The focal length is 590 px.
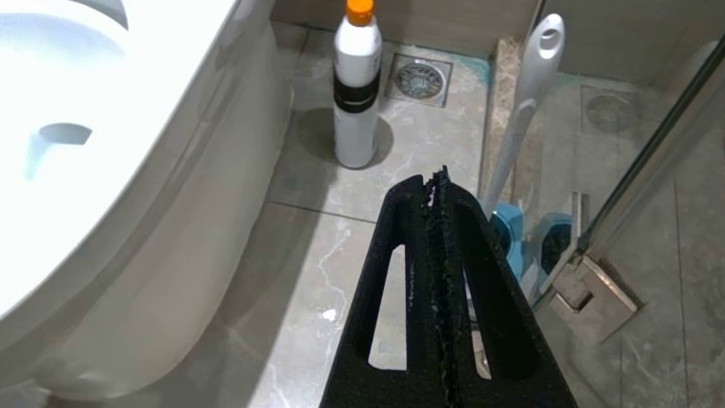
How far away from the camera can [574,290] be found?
0.464 m

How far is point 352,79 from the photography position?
2.384 ft

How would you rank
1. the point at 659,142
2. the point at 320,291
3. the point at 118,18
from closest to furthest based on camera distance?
the point at 659,142 < the point at 118,18 < the point at 320,291

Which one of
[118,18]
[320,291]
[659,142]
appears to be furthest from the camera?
[320,291]

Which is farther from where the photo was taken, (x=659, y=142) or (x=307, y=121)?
(x=307, y=121)

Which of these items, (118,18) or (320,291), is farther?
(320,291)

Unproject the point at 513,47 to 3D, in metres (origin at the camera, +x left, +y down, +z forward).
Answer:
(-0.238, -0.248, 0.930)

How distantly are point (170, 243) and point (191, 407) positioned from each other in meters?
0.212

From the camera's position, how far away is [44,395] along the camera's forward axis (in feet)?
2.298

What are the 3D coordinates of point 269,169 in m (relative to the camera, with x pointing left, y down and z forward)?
(0.136, -0.050, 0.853)

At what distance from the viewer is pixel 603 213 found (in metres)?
0.404

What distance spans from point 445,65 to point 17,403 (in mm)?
777

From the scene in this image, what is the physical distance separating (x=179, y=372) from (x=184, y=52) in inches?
16.97

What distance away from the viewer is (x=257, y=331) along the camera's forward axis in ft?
2.442

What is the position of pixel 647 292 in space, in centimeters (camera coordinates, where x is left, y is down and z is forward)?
(-20.4, 6.4, 41.4)

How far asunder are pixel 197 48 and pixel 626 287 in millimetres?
366

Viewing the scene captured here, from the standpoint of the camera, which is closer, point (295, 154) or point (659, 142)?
point (659, 142)

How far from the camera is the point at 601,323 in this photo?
0.462 meters

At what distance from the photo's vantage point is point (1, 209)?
56.9 centimetres

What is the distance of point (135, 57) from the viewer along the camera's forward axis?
44.4 cm

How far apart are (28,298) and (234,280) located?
44.2 cm

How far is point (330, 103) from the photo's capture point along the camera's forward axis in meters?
0.930

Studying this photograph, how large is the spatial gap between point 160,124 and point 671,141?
1.074 feet
